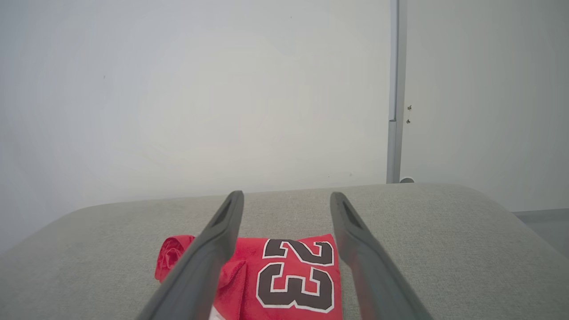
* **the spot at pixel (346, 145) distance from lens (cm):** 62.2
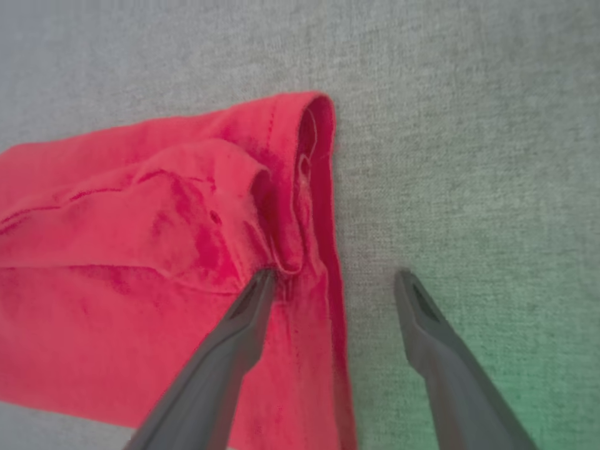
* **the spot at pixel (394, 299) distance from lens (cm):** 10.3
